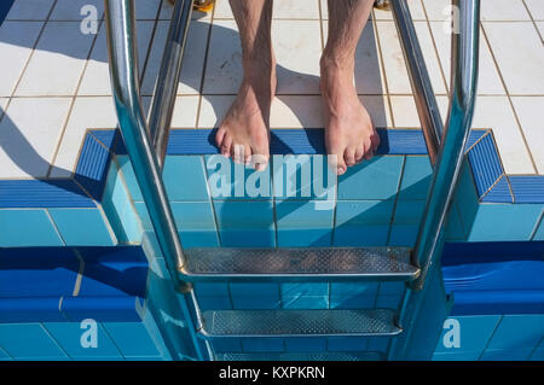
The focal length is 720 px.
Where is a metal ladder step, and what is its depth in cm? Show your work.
Pixel: (301, 264)
Endpoints: (183, 267), (415, 267)
Size in the image = 415 - 183 = 232 px
Physical size ≈ 47.0 cm
Distance from the camera = focal length * physical size / size in the image = 720 * 47.0 / 232 = 145.9 cm
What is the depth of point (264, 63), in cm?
157.0
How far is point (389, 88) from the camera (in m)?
1.736
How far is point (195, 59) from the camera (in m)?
1.828
